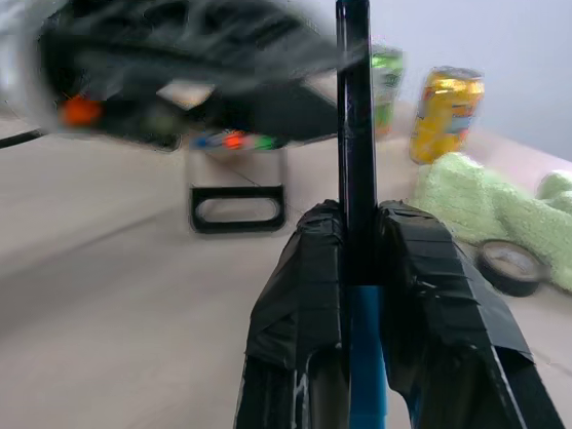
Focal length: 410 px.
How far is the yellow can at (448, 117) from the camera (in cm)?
42.5
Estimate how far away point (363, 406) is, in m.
0.08
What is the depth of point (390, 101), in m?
0.45
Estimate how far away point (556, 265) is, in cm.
29.0
